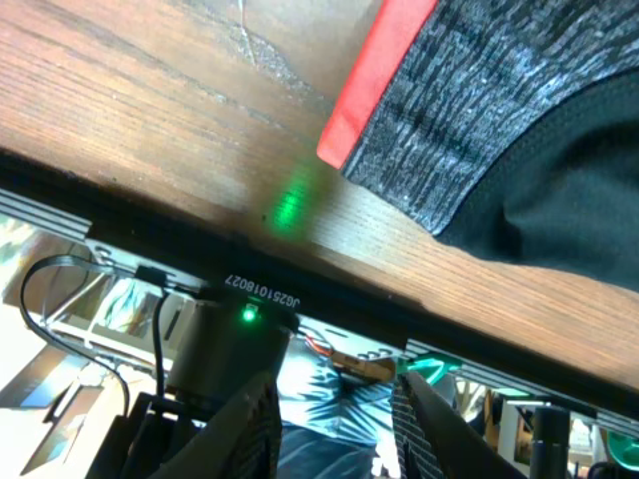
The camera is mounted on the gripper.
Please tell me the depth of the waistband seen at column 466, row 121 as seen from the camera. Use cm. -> 11.0 centimetres
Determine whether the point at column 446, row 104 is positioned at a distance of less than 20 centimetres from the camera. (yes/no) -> yes
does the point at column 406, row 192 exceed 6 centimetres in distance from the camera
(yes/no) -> yes
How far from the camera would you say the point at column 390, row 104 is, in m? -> 0.111 metres
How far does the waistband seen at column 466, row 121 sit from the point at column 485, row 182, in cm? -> 2.2 centimetres
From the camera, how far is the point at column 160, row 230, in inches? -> 10.2 inches
